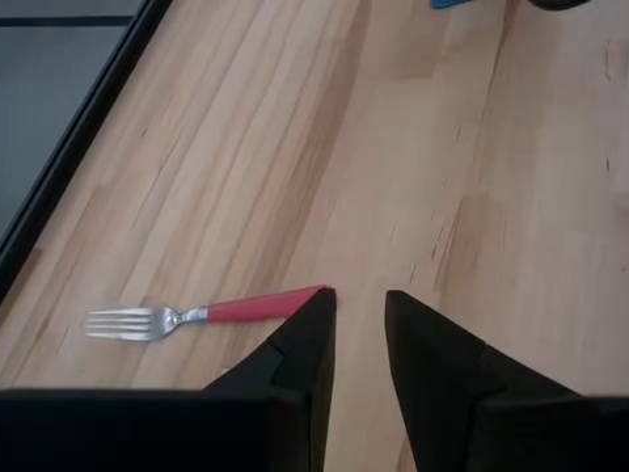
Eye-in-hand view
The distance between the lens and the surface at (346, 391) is 27.3 cm.
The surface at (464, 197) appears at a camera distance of 30.1 cm.
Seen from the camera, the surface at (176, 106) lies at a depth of 44.0 cm.
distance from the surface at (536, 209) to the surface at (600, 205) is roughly 3.9 cm
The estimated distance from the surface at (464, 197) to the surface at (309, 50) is 21.8 cm.
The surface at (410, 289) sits 28.7 cm from the camera.
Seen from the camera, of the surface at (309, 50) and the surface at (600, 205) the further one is the surface at (309, 50).
